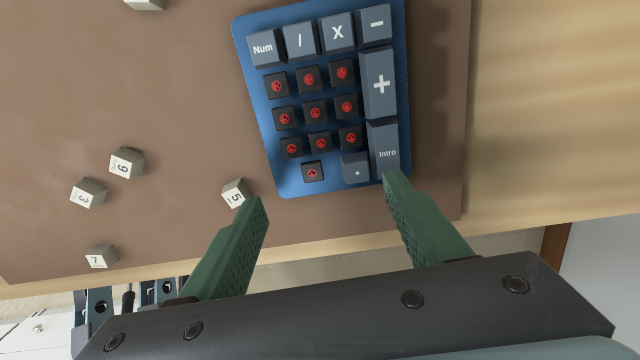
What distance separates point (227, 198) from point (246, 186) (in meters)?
0.016

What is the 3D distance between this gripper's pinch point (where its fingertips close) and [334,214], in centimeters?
6.0

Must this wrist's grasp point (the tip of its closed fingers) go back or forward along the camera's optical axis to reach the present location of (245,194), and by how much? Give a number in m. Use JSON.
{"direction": "forward", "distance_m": 0.039}

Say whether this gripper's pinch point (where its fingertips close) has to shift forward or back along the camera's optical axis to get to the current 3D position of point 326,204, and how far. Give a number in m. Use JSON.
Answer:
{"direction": "forward", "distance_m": 0.052}

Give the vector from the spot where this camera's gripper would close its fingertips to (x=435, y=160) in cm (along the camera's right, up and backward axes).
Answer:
(8.3, 2.5, -3.6)

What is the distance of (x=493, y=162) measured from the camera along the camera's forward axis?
7.75 inches

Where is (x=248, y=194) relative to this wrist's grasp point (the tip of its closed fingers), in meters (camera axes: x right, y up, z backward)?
(-0.056, 0.000, -0.042)

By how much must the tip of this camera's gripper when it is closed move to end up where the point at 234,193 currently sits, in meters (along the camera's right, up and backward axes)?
(-0.064, 0.001, -0.036)

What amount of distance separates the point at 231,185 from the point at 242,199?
14mm

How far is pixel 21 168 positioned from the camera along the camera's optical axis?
0.638ft

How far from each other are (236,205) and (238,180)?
1.9 centimetres

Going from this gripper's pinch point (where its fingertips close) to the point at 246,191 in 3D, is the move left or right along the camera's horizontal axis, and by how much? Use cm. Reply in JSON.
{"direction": "left", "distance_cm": 5.7}

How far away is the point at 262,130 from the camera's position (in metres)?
0.164

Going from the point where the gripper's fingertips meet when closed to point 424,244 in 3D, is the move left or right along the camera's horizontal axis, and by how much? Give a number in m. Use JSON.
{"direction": "right", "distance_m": 0.033}

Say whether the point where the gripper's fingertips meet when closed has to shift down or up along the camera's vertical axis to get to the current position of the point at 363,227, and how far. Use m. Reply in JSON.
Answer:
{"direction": "down", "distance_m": 0.029}

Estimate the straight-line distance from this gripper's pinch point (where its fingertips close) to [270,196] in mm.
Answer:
64

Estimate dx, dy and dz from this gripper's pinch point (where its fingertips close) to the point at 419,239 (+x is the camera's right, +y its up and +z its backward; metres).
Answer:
(0.033, -0.010, 0.063)

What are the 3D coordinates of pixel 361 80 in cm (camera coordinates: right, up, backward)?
(2.4, 5.6, -14.6)

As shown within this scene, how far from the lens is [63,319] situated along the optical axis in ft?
4.256

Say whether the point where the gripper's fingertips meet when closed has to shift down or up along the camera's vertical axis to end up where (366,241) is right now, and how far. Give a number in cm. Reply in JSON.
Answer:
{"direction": "down", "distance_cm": 4.4}
